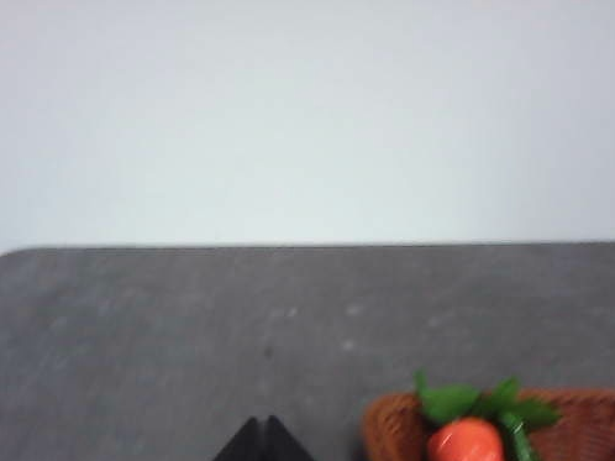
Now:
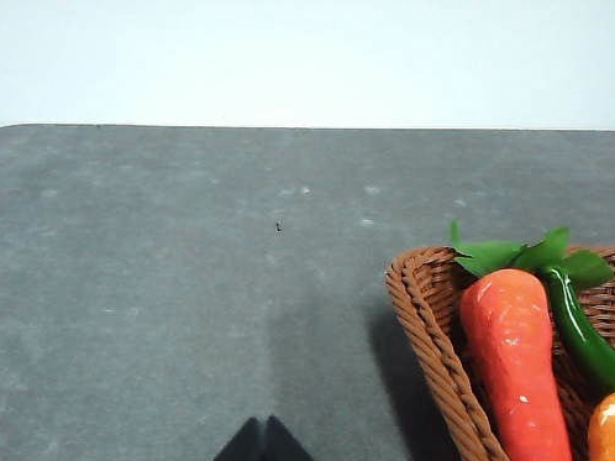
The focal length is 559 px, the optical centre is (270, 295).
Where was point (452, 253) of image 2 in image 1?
[419, 400]
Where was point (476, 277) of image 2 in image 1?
[439, 424]
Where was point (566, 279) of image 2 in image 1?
[518, 424]
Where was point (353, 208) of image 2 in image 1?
[337, 331]
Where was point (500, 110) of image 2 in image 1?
[468, 228]
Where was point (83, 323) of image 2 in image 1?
[92, 460]
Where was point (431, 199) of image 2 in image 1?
[407, 320]
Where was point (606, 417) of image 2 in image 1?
out of view
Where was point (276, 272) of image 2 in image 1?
[267, 401]
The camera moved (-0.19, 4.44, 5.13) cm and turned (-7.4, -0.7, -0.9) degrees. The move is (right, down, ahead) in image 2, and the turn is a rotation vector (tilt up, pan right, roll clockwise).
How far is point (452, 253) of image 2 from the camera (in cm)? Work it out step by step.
In image 1: (419, 400)
Lens distortion: small
Corrected for the turn = (419, 400) rotated by (7.4, 0.7, 0.9) degrees = (423, 329)
Shift in y = 329 − 253 = 76 px
Pixels from centre = 329 − 295 = 34 px
Depth = (focal length × move down − pixels from centre × move ahead) ÷ shift = (559 × 4.44 − 34 × 5.13) ÷ 76 = (2481.96 − 174.42) ÷ 76 = 2307.54 ÷ 76 = 30.4 cm
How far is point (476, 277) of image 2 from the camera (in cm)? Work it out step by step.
In image 1: (439, 424)
Lens distortion: small
Corrected for the turn = (439, 424) rotated by (7.4, 0.7, 0.9) degrees = (441, 353)
Shift in y = 353 − 277 = 76 px
Pixels from centre = 353 − 295 = 58 px
Depth = (focal length × move down − pixels from centre × move ahead) ÷ shift = (559 × 4.44 − 58 × 5.13) ÷ 76 = (2481.96 − 297.54) ÷ 76 = 2184.42 ÷ 76 = 28.7 cm
